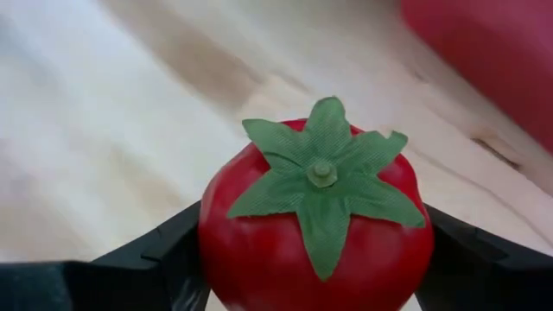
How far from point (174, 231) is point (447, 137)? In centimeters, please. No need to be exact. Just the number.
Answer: 14
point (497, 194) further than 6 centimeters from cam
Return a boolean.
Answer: true
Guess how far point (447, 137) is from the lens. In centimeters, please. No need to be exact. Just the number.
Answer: 14
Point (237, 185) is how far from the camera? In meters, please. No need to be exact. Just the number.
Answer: 0.07
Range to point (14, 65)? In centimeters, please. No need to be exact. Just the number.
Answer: 16
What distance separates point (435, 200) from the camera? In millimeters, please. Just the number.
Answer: 138
